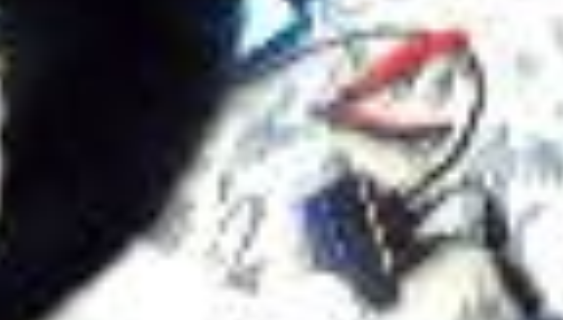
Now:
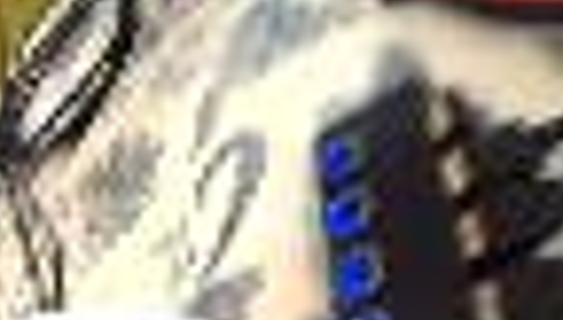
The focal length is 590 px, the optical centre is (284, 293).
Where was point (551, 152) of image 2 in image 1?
[412, 198]
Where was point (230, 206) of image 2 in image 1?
[245, 233]
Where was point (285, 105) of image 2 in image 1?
[275, 179]
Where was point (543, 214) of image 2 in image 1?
[409, 224]
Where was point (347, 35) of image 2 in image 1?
[309, 143]
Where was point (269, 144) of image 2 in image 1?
[267, 201]
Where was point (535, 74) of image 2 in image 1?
[401, 163]
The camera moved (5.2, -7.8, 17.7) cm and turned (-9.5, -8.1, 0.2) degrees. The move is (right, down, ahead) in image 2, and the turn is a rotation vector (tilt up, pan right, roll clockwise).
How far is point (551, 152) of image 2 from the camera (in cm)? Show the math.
Same point in image 1: (412, 198)
Lens distortion: too large to triangulate
Depth by eye ≈ 13.6 cm
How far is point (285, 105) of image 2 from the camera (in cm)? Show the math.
Same point in image 1: (275, 179)
Lens distortion: small
With the camera's turn undone = (275, 179) rotated by (9.5, 8.1, -0.2) degrees = (360, 71)
Shift in x = 360 - 285 = 75 px
Pixels from centre = 360 - 284 = 76 px
Depth = (focal length * move right - pixels from centre * move ahead) / shift = (590 * 5.2 - 76 * 17.7) / 75 = (3068 - 1345.2) / 75 = 1722.8 / 75 = 23.0 cm
